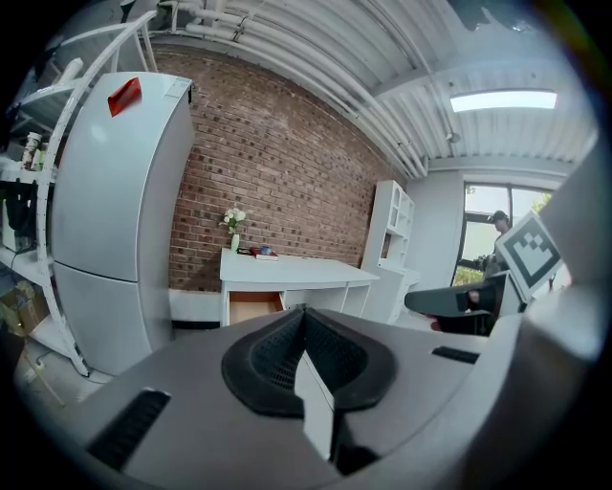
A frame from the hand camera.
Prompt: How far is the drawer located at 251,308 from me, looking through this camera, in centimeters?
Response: 74.1 centimeters

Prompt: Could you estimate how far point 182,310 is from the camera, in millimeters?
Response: 873 millimeters

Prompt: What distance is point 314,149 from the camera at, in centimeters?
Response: 133.0 centimeters

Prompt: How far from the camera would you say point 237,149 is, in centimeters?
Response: 95.3 centimeters

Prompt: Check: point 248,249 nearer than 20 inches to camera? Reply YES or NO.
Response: NO

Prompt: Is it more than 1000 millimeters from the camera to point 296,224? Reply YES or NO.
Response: YES

